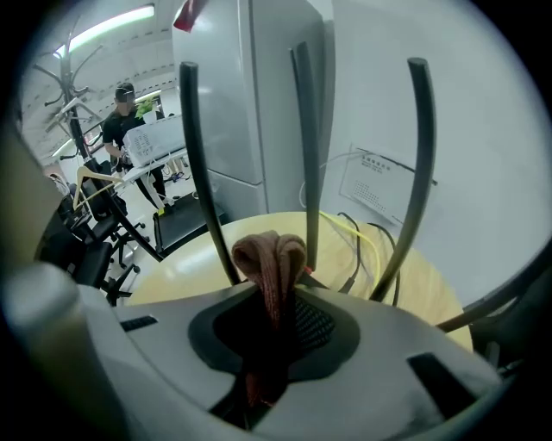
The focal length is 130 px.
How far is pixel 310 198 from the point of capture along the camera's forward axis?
0.305 feet

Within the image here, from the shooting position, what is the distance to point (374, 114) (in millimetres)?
275

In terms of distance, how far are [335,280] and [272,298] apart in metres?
0.11

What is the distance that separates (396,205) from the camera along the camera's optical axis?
0.34 metres

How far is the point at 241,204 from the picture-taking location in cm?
54.8

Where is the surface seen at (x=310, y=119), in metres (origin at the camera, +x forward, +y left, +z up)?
(0.062, -0.019, 0.056)

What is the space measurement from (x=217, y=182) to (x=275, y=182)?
0.29 meters

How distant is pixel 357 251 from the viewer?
18.3 centimetres

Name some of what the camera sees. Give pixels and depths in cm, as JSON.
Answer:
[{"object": "antennas", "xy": [196, 163], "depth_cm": 6.4}, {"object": "folded brown cloth", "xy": [268, 254], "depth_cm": 9.1}]

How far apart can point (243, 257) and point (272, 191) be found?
17.20 inches

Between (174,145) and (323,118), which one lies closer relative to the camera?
(323,118)

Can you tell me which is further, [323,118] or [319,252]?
[323,118]

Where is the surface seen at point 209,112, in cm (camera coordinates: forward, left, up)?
(34.7, 23.7, 36.9)

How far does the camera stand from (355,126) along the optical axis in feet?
1.12

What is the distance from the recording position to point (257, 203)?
1.580 ft

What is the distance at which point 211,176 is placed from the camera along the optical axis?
1.947ft

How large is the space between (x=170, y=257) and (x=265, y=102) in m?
0.44

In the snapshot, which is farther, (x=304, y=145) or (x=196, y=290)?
(x=196, y=290)
